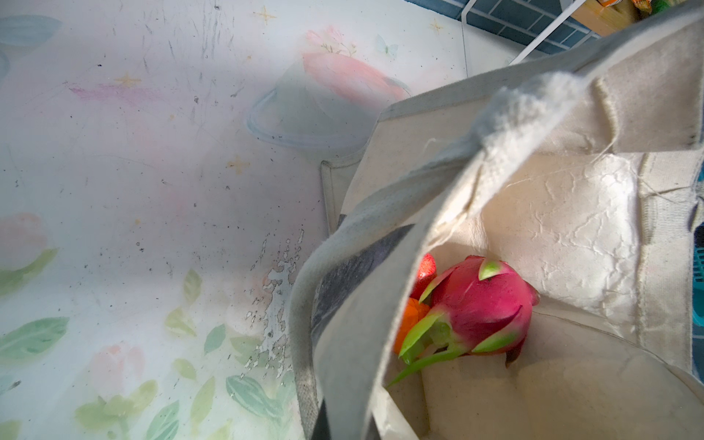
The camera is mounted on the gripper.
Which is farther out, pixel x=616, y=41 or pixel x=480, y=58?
Pixel x=480, y=58.
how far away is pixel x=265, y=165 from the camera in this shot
About 0.296m.
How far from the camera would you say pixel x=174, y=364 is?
About 0.224m.
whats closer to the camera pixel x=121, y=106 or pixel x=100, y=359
Pixel x=100, y=359.
